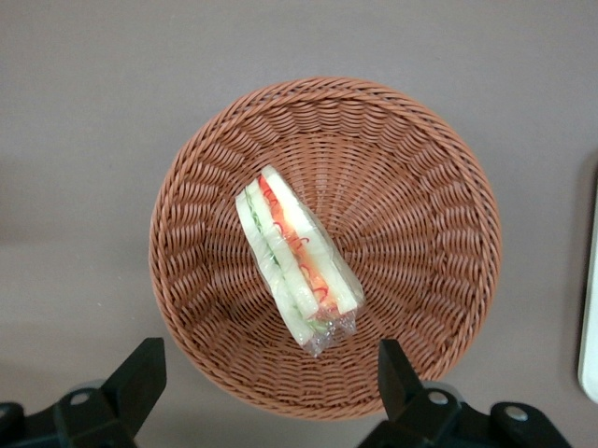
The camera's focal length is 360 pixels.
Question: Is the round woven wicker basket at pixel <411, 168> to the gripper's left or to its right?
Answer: Right.

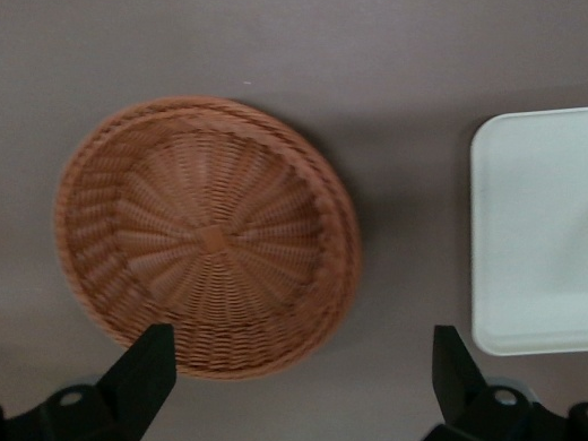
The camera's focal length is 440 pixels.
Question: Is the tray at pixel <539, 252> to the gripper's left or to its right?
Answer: Right.

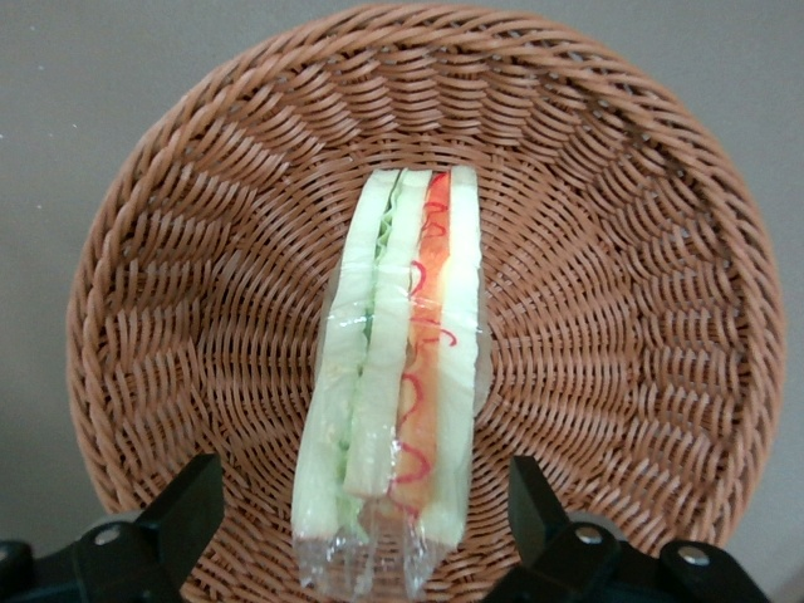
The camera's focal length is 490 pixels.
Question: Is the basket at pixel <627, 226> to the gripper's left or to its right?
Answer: Right.

